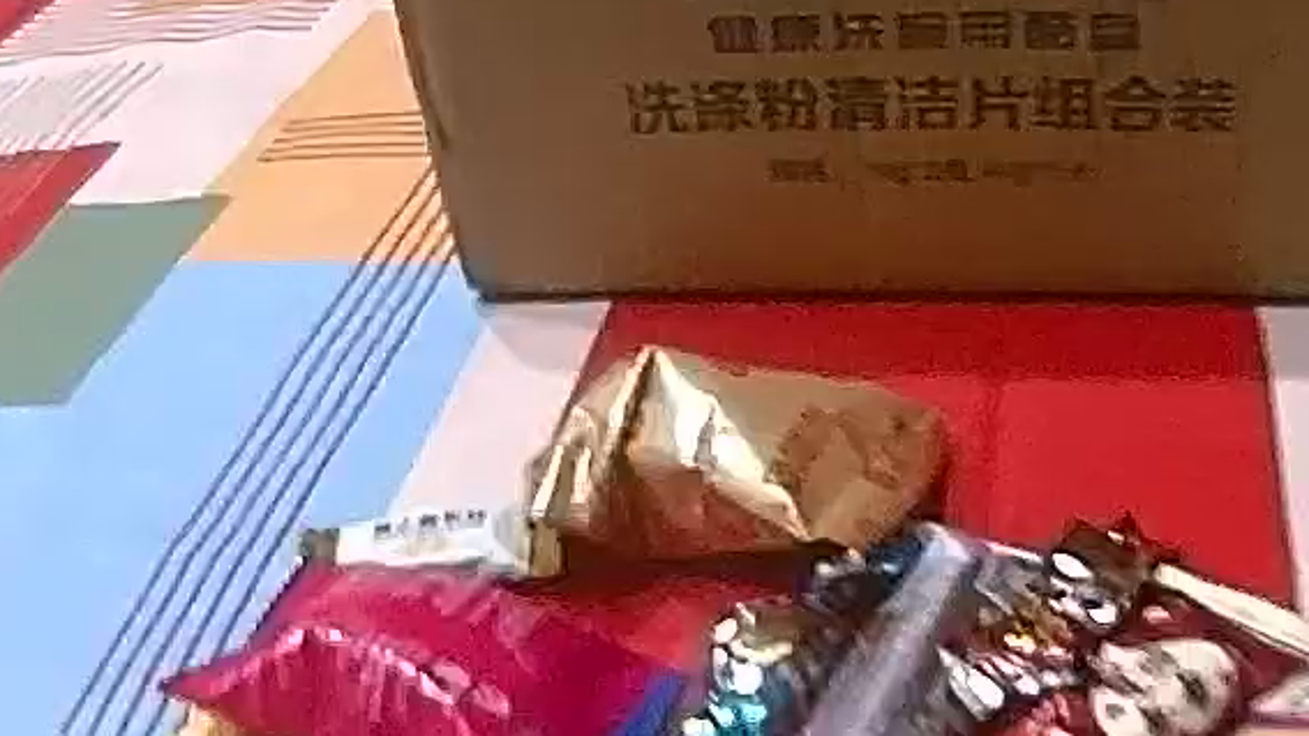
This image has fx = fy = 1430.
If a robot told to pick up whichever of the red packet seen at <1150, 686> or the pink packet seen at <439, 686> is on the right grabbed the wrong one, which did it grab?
the pink packet

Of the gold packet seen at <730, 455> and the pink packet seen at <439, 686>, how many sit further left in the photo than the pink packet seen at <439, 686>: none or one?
none

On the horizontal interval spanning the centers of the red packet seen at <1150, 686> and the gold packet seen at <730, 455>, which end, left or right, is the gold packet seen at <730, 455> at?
left

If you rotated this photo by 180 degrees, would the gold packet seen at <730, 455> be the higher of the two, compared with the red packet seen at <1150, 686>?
no

